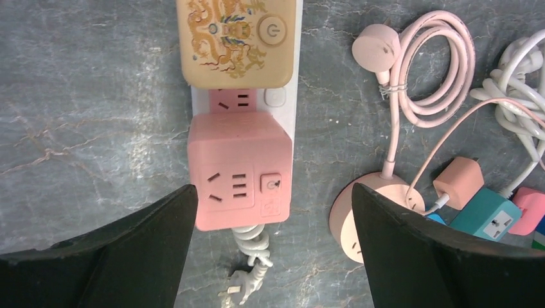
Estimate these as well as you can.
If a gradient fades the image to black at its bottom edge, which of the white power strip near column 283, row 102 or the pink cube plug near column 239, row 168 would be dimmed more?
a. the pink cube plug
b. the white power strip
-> a.
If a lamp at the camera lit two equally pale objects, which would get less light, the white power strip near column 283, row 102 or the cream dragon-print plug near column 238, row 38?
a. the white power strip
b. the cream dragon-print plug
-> a.
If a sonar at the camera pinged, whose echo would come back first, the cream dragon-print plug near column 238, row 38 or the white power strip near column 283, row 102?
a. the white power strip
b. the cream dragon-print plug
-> b.
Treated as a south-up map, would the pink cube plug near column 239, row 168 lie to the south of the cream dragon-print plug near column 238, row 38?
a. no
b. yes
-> a.
